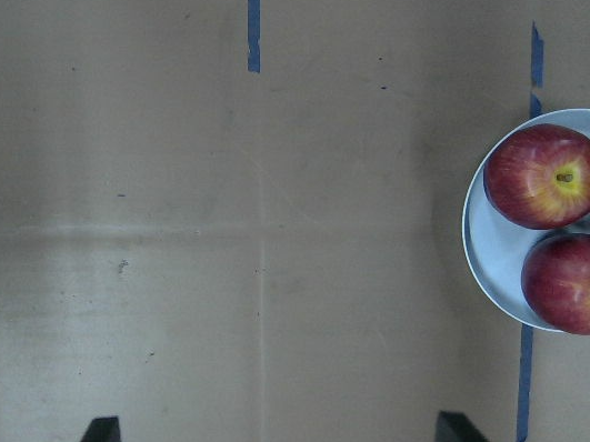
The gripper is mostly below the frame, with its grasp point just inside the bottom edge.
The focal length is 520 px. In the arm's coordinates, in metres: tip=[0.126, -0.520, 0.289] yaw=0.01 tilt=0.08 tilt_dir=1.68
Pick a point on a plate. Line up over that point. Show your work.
Plate: pixel (496, 263)
Spot straight below the gripper: (256, 300)
Error right in the image ≈ 0.199 m
Error up in the image ≈ 0.027 m
Image right, in the arm's axes = (cos(yaw), sin(yaw)) = (cos(0.01), sin(0.01)) = (1.000, 0.010)
Image up, in the arm's axes = (-sin(yaw), cos(yaw)) = (-0.010, 1.000)
Move = error right × image right + error up × image up = 0.199 × (1.000, 0.010) + 0.027 × (-0.010, 1.000) = (0.199, 0.029) m
New position = tip + move = (0.126, -0.520) + (0.199, 0.029) = (0.325, -0.491) m
Distance to move = √(0.199² + 0.029²) = 0.201 m
Lined up before the move (within 0.02 m)? 0.201 ≥ 0.02, so no
